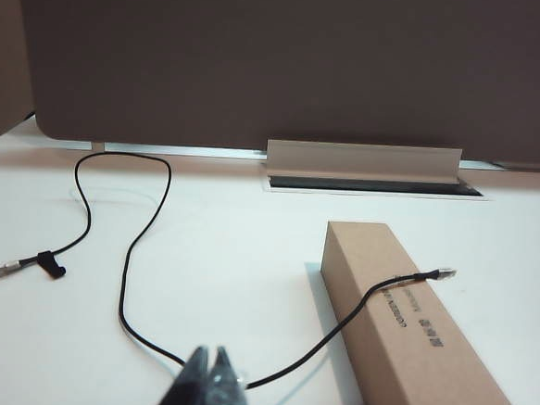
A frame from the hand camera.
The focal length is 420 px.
Question: Do we move right or left to line up with the cardboard box located at (411,334)?
Answer: right

